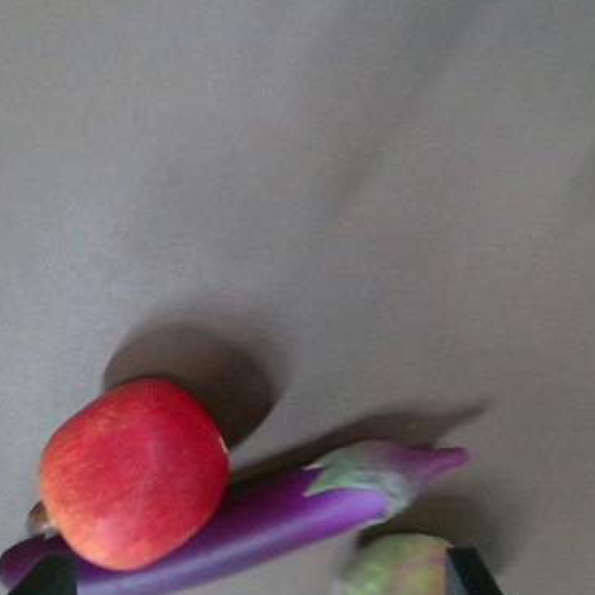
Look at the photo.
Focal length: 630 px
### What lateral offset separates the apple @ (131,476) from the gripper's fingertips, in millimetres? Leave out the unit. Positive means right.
-51

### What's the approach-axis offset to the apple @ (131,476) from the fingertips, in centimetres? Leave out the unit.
6.3

